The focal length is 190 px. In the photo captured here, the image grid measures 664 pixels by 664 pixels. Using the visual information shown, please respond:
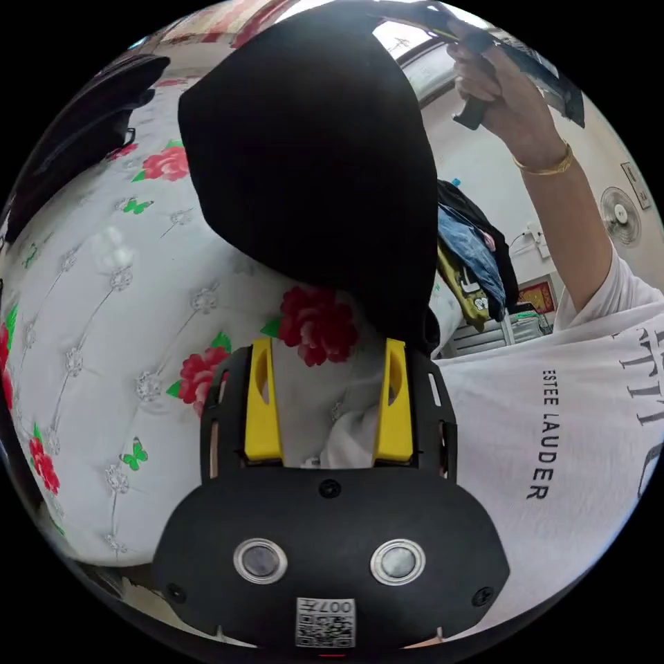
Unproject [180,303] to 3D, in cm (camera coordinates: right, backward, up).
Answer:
(-18.3, -18.5, 4.1)

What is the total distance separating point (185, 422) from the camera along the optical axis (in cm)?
16.0

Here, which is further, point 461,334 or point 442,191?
point 461,334

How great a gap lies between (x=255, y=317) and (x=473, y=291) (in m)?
0.846

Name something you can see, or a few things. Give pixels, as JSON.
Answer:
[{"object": "bed", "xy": [104, 290]}, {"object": "black shirt", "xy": [319, 159]}]

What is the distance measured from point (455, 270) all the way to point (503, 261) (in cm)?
31.0

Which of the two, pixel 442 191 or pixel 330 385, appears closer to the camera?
pixel 330 385

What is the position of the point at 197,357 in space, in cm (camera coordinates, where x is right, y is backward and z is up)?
(-15.5, -18.5, -2.1)

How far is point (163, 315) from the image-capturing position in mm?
171

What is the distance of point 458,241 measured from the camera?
67.6 centimetres

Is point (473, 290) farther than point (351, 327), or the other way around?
point (473, 290)

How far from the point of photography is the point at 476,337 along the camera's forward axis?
4.705 feet

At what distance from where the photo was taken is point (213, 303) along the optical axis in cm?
20.8

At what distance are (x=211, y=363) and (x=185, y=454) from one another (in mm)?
108

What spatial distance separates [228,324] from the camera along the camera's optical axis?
212mm

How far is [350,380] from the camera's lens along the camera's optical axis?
0.270m

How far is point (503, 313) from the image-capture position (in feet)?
2.261

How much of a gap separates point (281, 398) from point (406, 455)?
18.6cm
